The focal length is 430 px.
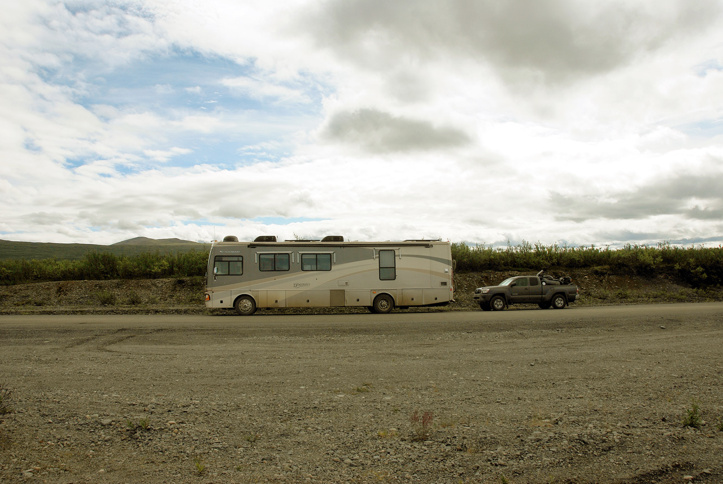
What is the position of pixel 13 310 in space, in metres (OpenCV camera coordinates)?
(-15.39, 3.05, 19.16)

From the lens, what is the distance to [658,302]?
2317cm

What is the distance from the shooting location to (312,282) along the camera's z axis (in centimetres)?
1839

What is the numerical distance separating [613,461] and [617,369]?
414 cm

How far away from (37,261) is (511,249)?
33954 millimetres

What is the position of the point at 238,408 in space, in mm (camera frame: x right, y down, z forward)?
(-1597, 2156, 5598)

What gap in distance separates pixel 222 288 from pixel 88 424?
13.3 meters

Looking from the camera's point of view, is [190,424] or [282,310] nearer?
[190,424]

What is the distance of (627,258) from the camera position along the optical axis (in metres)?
32.3

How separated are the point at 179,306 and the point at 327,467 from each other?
1957 centimetres

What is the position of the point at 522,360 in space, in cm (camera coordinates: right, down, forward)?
(315, 233, 848)

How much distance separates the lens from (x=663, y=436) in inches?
185

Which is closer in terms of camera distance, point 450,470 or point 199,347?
point 450,470

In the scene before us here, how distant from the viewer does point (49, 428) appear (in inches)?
190

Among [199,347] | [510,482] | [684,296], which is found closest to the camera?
[510,482]

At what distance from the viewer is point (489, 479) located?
12.5 feet

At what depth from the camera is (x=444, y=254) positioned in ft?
62.2

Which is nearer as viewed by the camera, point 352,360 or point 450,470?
point 450,470

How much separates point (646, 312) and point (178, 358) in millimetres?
16360

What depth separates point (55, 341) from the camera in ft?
35.1

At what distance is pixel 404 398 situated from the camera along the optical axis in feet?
19.9

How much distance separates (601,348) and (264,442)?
26.9 ft

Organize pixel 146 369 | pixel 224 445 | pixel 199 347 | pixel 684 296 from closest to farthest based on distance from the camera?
pixel 224 445 → pixel 146 369 → pixel 199 347 → pixel 684 296
